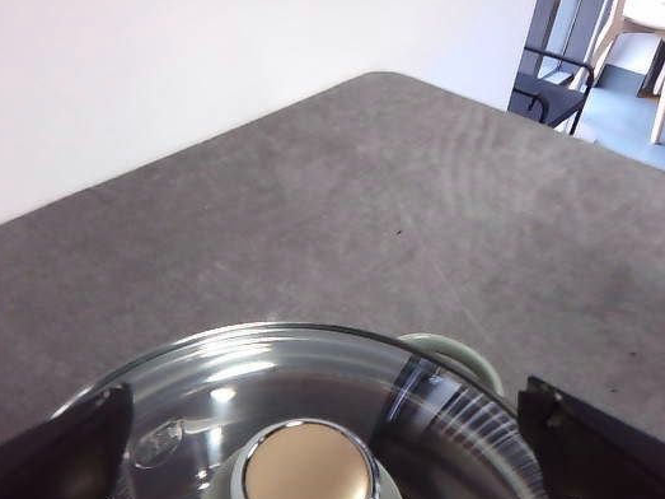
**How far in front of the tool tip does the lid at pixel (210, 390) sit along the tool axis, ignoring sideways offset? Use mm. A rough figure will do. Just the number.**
116

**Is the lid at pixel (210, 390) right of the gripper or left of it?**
left

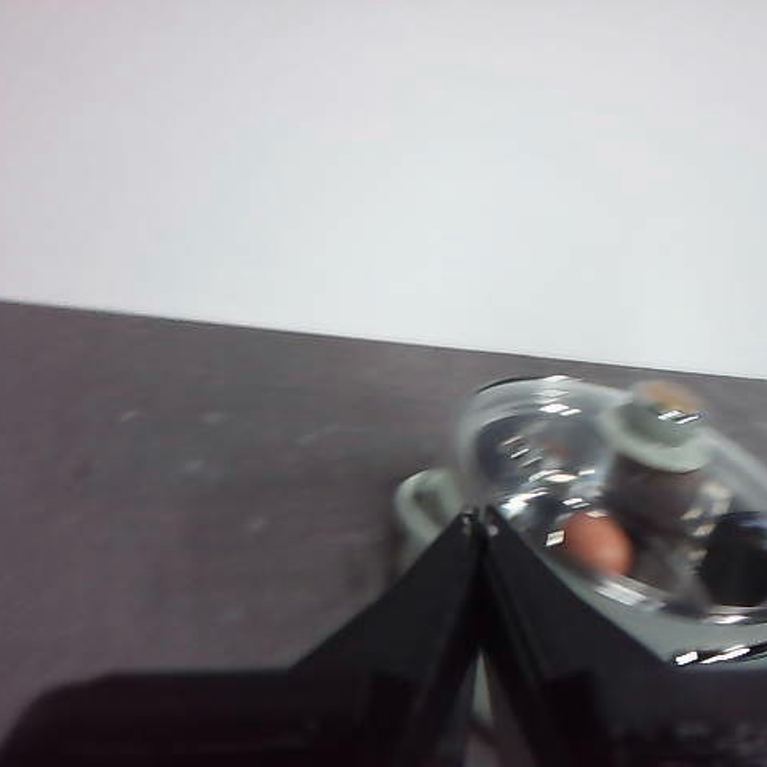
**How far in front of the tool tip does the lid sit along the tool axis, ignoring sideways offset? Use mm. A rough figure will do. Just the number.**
297

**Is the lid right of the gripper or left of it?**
right

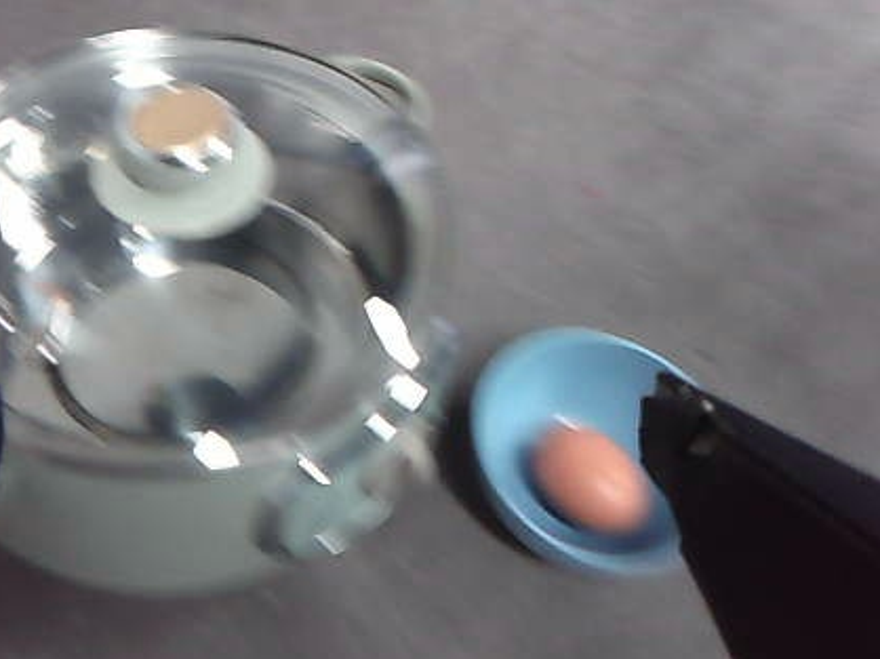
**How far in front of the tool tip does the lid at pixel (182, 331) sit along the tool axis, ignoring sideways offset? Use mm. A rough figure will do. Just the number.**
331

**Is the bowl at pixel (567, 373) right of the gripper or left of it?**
right

